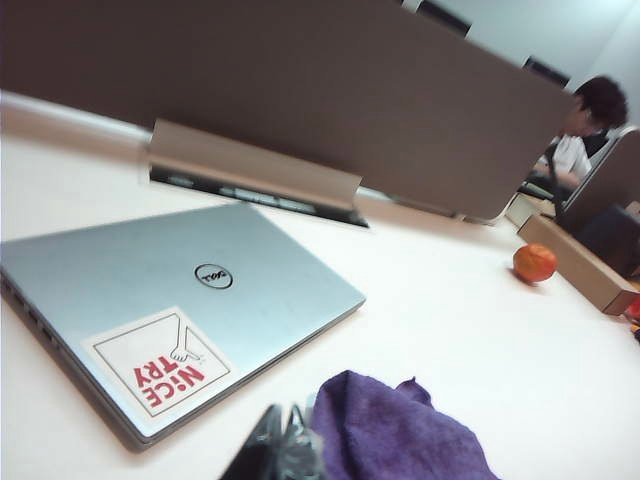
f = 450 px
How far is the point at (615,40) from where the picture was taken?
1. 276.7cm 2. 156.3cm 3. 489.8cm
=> 3
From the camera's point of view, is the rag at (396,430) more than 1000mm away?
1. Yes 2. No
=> 2
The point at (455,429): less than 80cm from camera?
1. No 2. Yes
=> 2
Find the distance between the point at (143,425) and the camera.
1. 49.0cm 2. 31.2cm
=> 2
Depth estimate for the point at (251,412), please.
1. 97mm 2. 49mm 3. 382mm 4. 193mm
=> 3
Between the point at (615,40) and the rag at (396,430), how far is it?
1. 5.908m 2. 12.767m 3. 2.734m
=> 1
